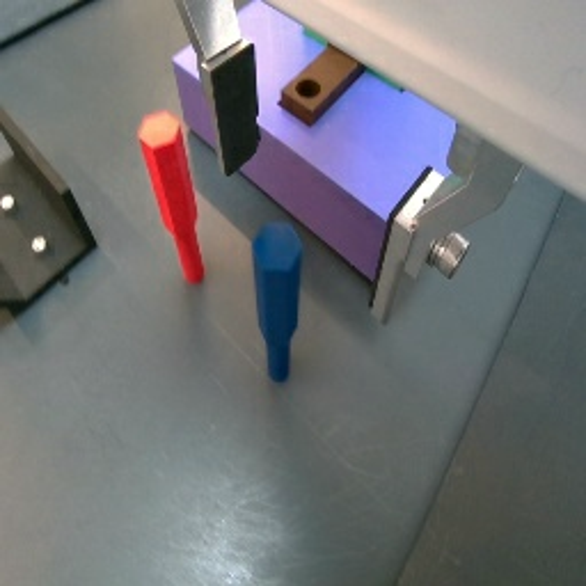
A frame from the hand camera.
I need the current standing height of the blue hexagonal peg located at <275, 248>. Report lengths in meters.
0.100 m

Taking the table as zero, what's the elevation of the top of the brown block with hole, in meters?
0.064 m

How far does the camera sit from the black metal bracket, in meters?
0.283 m

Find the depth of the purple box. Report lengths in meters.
0.243 m

